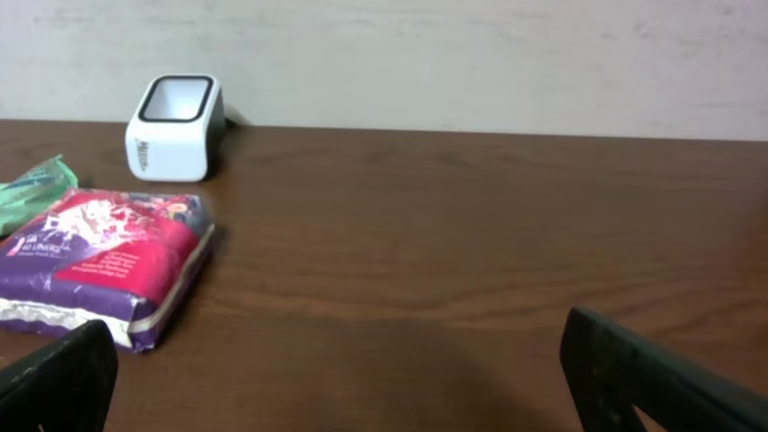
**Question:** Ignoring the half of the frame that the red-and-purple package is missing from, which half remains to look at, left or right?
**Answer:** left

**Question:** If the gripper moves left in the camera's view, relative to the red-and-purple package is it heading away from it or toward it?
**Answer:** toward it

